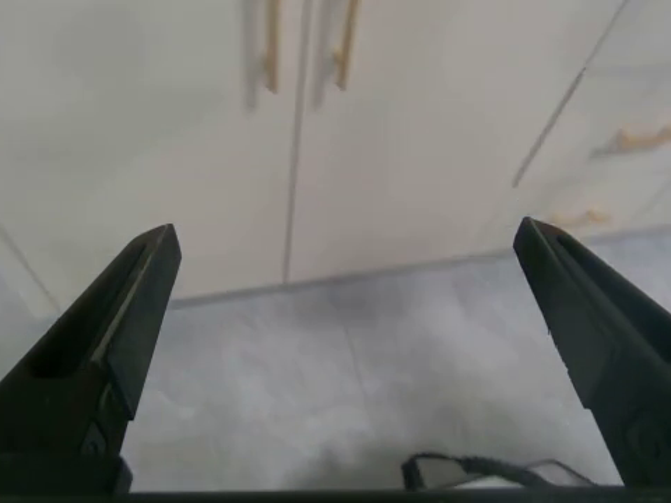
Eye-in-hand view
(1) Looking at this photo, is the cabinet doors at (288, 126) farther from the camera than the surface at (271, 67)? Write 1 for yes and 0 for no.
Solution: 1
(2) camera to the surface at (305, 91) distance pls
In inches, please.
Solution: It's 21.2 in away.
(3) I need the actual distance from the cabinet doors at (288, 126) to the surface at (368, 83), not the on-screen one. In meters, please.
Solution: Straight line: 0.111 m.
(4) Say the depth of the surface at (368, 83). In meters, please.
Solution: Roughly 0.554 m from the viewpoint.
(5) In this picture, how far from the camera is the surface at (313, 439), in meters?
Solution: 0.809 m, roughly.
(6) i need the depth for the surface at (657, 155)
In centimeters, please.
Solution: Somewhere near 88.3 cm.
